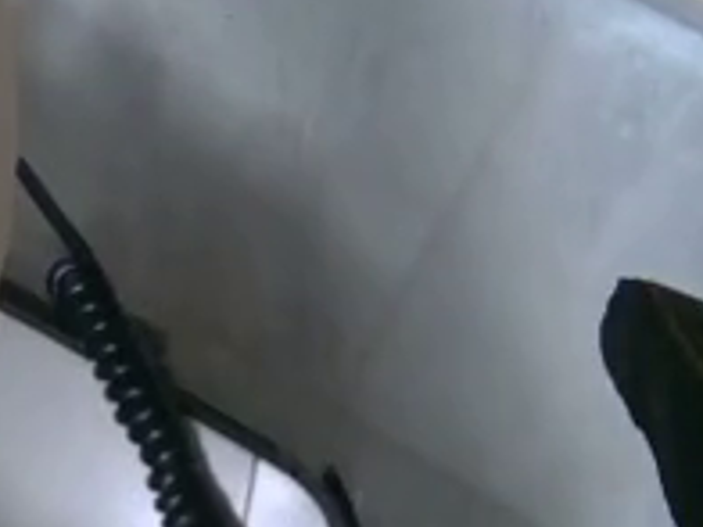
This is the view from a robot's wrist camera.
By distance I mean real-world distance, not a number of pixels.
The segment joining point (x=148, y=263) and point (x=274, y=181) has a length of 84 millimeters.
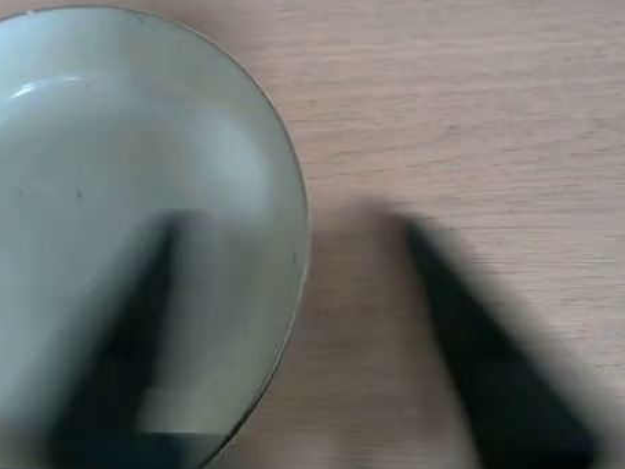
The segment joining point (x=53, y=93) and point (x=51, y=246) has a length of 51 millimeters.
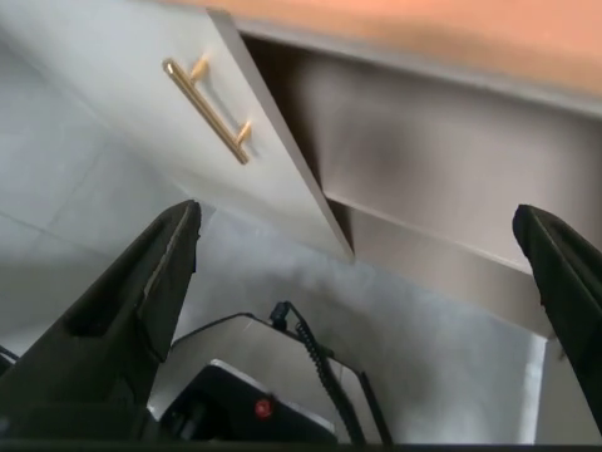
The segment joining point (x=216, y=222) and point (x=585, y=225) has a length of 836 millimeters.
